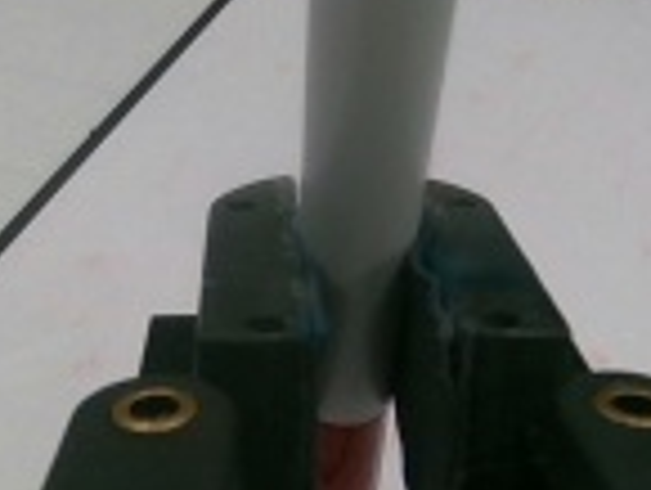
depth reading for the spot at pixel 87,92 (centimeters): 22.0
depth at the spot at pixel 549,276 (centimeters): 17.4
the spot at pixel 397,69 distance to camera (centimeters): 8.7
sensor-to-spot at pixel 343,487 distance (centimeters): 11.2
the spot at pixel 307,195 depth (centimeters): 9.8
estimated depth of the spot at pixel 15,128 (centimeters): 21.1
